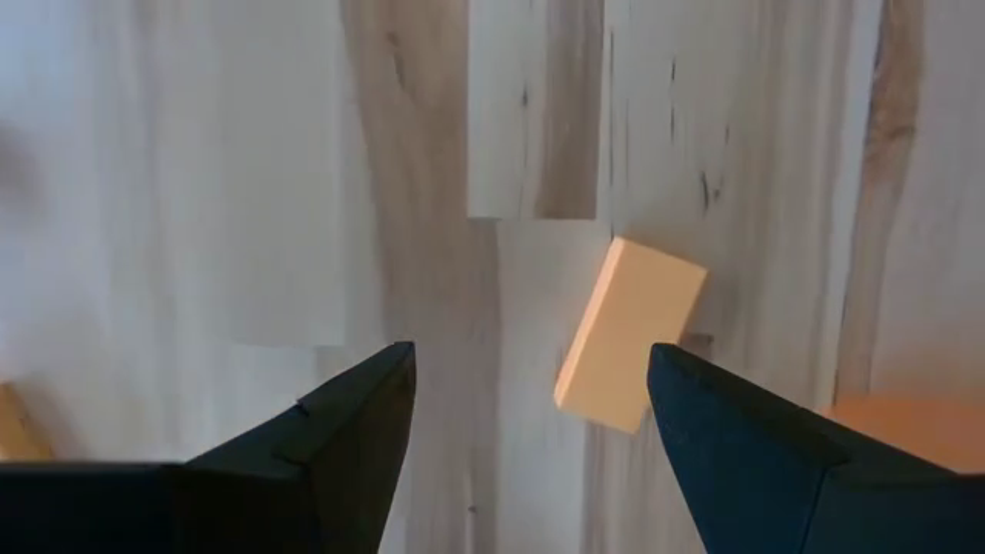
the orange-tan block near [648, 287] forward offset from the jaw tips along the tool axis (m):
0.06
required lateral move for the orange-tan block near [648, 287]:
right
